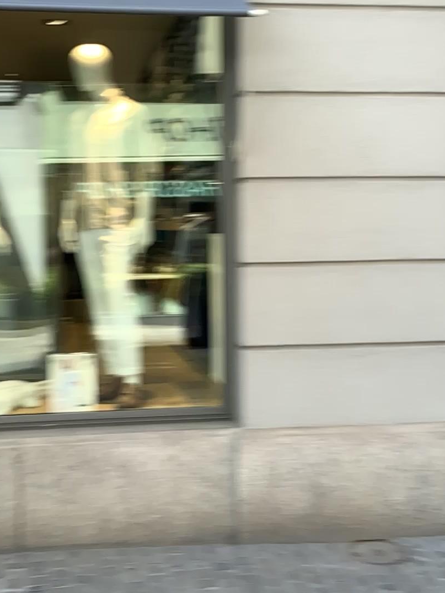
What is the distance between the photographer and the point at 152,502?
167 inches

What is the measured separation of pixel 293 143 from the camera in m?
4.17

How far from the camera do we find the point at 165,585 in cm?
375

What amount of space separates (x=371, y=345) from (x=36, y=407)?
5.47 ft

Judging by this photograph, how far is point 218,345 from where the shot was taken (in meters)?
4.37

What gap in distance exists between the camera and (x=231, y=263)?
422 cm

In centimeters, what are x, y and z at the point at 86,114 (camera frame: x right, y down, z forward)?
(-71, -95, 460)

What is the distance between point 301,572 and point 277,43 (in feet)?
7.92

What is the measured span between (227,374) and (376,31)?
1.80 metres

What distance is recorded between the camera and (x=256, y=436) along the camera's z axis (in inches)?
168

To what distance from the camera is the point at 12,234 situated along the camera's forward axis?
4630 mm

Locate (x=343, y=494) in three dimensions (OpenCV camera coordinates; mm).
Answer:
(585, 962, 4318)

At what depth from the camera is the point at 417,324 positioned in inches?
171

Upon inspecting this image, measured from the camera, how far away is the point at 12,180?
15.1 feet

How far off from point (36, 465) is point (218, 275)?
124 centimetres

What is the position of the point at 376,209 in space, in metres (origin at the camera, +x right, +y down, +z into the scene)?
(0.74, -0.42, 4.26)
